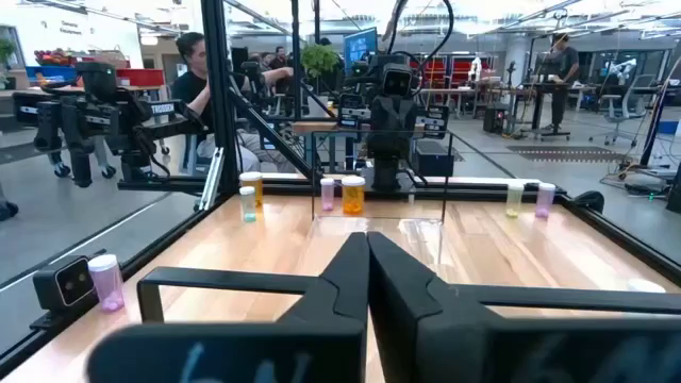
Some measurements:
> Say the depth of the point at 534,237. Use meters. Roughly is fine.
around 0.55 m
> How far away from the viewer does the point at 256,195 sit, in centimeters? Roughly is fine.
around 69 cm
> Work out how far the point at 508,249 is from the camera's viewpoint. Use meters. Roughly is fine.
around 0.51 m
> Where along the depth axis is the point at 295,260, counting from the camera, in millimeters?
around 487 mm
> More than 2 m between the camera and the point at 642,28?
yes
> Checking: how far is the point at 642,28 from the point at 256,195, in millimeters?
around 5264 mm
